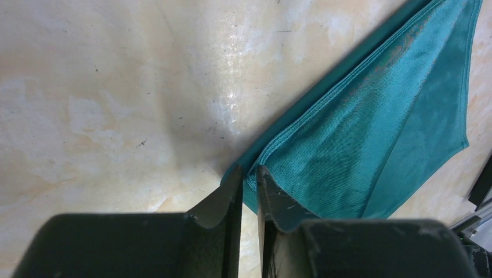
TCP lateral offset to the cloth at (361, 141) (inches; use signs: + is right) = 3.7
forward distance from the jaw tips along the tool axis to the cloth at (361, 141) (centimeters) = 5.4
